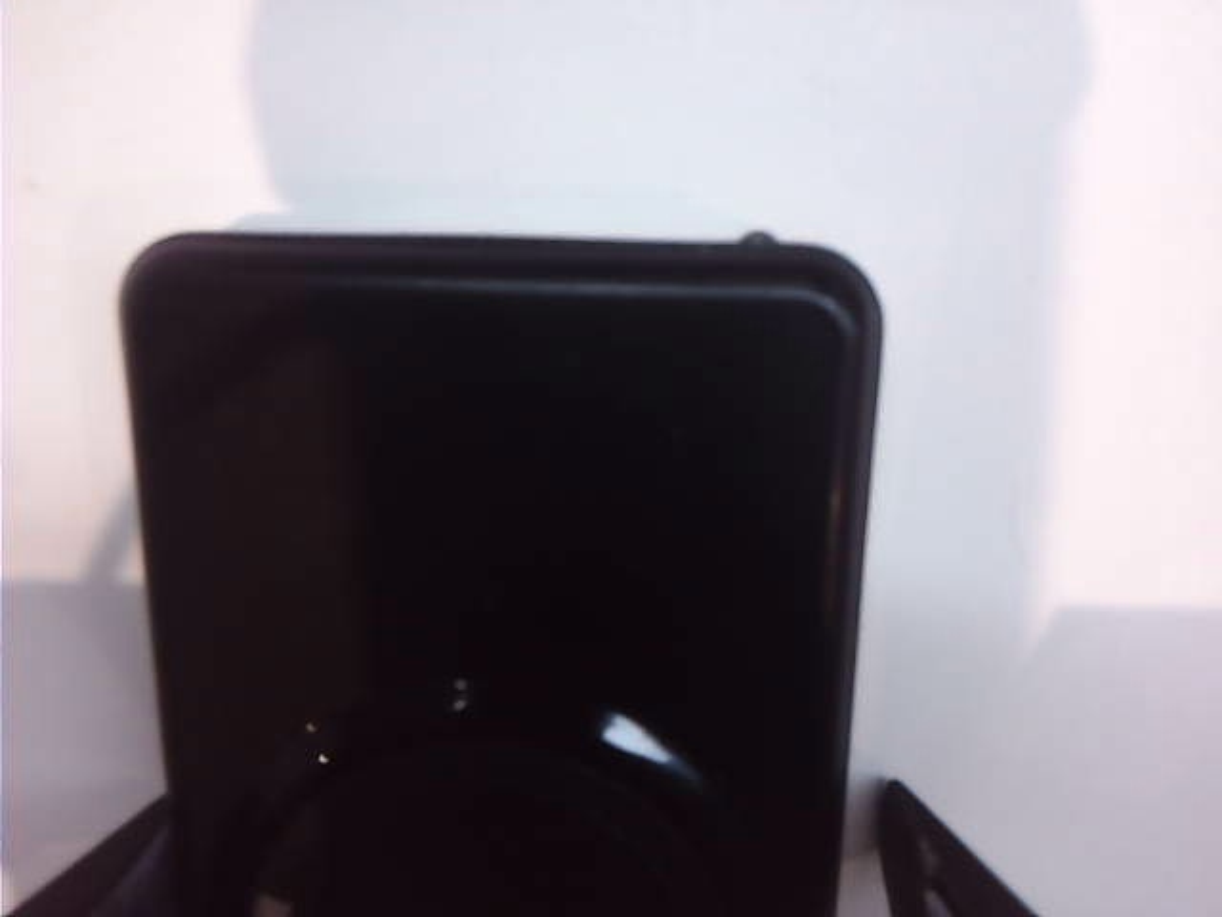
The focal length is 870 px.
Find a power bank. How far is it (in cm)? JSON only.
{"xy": [495, 572], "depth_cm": 8.4}
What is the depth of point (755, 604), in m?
0.085
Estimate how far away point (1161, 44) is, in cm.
7.9
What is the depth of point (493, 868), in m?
0.088
